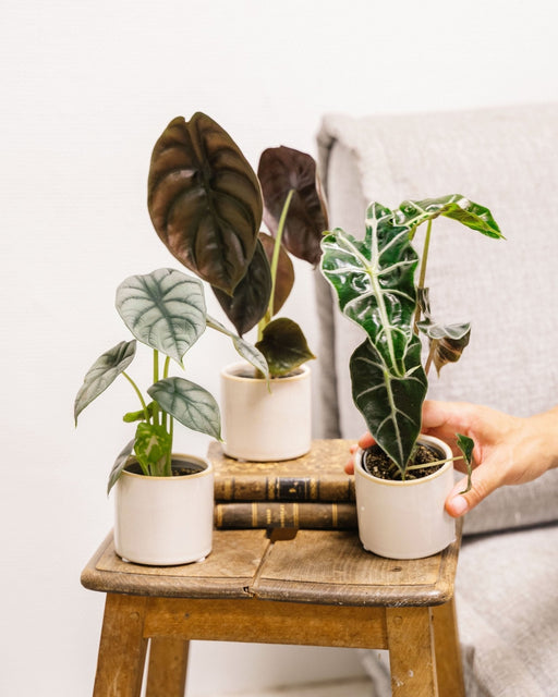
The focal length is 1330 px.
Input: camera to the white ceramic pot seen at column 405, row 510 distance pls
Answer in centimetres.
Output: 137.4 centimetres
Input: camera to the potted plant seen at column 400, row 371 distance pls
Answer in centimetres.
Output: 131.9 centimetres
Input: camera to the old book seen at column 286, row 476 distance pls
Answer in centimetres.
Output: 154.0 centimetres
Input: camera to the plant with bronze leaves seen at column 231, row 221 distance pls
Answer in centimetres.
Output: 134.1 centimetres
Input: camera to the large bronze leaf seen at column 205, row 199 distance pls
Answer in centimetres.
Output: 134.7 centimetres
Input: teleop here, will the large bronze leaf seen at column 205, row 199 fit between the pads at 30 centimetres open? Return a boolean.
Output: True
